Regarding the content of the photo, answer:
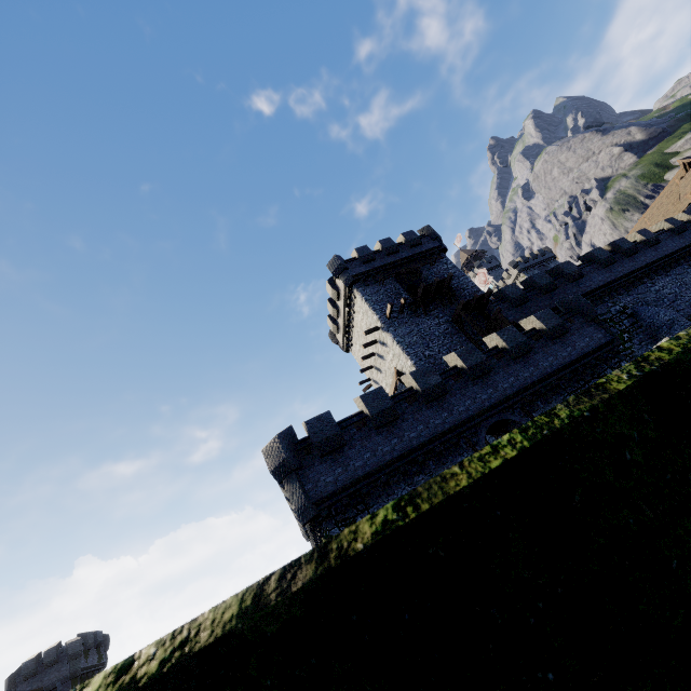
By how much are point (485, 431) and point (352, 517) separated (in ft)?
25.6

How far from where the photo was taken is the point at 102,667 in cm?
4538

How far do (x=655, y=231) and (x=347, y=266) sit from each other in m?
28.7

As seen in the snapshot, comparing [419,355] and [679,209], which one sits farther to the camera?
[679,209]

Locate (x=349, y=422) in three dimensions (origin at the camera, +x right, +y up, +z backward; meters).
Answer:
(0.19, -3.79, -16.97)

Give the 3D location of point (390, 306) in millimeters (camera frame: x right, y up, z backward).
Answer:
(3429, 3016, -26438)

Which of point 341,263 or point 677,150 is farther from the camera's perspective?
point 677,150

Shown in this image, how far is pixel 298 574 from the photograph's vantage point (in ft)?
2.08

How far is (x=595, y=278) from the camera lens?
27797 mm

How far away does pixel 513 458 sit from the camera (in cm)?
75

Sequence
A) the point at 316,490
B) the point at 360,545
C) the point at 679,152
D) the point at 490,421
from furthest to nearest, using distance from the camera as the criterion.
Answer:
the point at 679,152, the point at 490,421, the point at 316,490, the point at 360,545

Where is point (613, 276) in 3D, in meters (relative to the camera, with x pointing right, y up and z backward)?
(21.70, 5.54, -27.94)

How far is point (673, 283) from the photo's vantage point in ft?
93.1

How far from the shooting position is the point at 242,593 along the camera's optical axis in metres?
0.64

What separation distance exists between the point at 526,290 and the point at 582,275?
16.9 feet

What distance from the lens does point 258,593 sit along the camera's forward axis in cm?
62

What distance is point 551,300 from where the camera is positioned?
85.9 ft

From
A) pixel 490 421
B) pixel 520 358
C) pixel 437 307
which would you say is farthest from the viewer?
pixel 437 307

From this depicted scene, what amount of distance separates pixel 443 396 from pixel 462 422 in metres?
1.61

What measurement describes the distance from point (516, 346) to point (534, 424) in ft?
68.2

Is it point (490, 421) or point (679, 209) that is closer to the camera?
point (490, 421)

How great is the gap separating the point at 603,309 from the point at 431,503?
107ft

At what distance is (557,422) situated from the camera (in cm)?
82
